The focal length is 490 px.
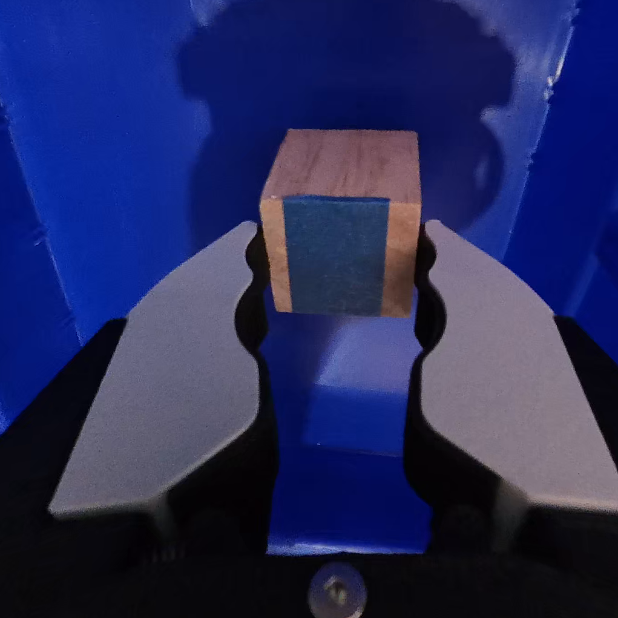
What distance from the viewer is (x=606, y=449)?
0.226 ft

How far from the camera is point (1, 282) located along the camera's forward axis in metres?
0.186

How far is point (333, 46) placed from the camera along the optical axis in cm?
14.1

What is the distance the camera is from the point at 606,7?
113 mm

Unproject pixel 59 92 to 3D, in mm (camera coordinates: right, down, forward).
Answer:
(-82, -74, 162)

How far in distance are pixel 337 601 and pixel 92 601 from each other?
2.5 centimetres

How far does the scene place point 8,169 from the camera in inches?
6.97

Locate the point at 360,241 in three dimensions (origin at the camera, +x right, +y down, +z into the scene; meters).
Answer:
(0.013, -0.018, 0.118)

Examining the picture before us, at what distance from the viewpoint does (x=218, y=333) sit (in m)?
0.093

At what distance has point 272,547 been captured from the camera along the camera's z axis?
0.806 feet

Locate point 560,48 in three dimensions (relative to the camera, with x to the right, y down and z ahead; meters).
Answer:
(0.076, -0.079, 0.132)

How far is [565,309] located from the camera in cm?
13.9

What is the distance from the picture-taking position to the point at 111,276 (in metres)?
0.213
